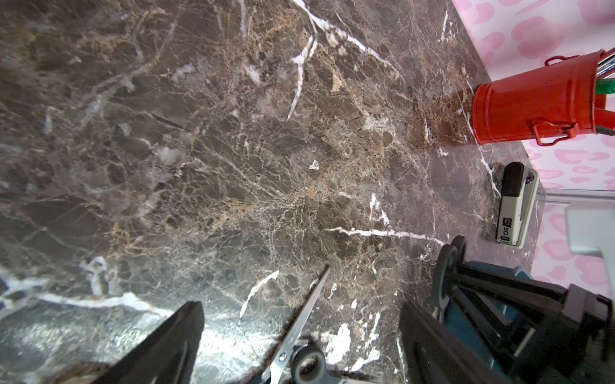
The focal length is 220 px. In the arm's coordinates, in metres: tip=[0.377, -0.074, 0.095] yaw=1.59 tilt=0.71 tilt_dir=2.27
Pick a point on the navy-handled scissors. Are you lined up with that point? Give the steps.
Navy-handled scissors: pixel (285, 354)
Where the gripper would land if it went straight down: (241, 259)
Error right in the image ≈ 0.035 m
Error up in the image ≈ -0.083 m
Image right, in the arm's axes = (cos(yaw), sin(yaw)) = (cos(1.59), sin(1.59)) = (-0.019, 1.000)
Image up, in the arm's axes = (-sin(yaw), cos(yaw)) = (-1.000, -0.019)
Move = error right × image right + error up × image up = 0.035 × (-0.019, 1.000) + (-0.083) × (-1.000, -0.019) = (0.082, 0.037) m
Goal = tip + move = (0.377, -0.074) + (0.082, 0.037) = (0.459, -0.037) m
Length of the move = √(0.082² + 0.037²) = 0.090 m
Lined up (within 0.02 m)? 0.090 ≥ 0.02, so no
